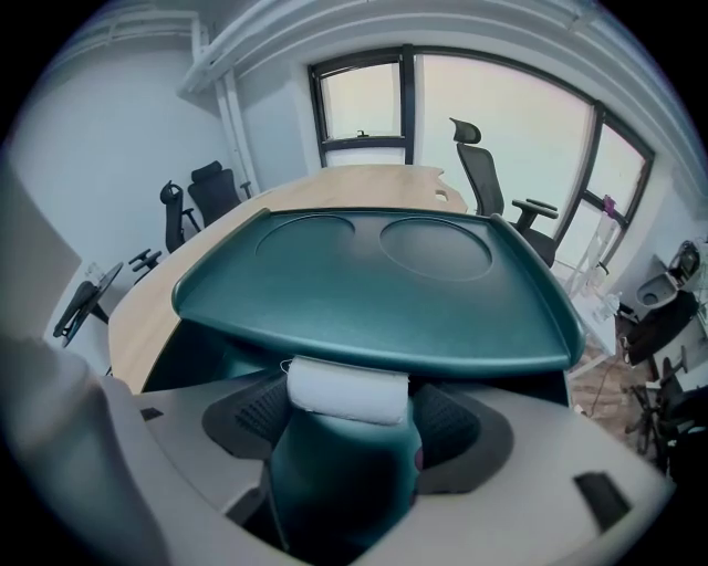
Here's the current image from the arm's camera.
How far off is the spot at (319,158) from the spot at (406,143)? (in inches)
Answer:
around 35.4 inches
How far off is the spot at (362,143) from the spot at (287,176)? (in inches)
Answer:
around 33.2 inches
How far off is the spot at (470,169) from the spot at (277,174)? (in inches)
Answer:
around 71.0 inches
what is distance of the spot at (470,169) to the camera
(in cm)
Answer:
around 75.6 centimeters
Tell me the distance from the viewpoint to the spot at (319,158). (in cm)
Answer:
around 149.0 centimeters
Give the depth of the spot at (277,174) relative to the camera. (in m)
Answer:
around 1.521 meters
